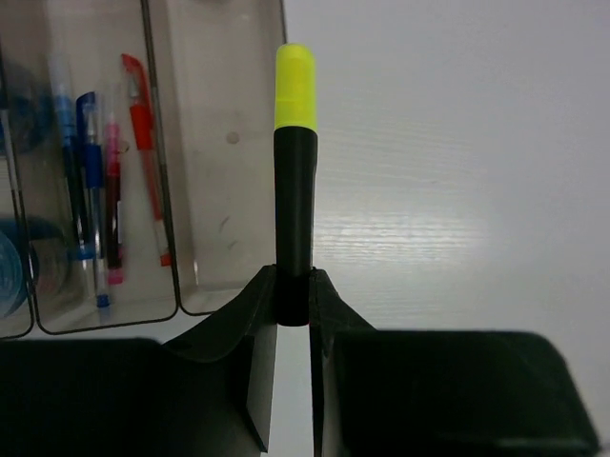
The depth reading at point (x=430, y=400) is 3 cm.
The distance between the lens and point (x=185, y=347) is 7 cm.
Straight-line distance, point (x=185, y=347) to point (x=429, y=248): 26 cm.
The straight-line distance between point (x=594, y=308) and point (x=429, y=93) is 23 cm.
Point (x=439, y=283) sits 30 cm from the camera.
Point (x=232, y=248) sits 28 cm from the camera.
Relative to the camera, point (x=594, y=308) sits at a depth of 32 cm.
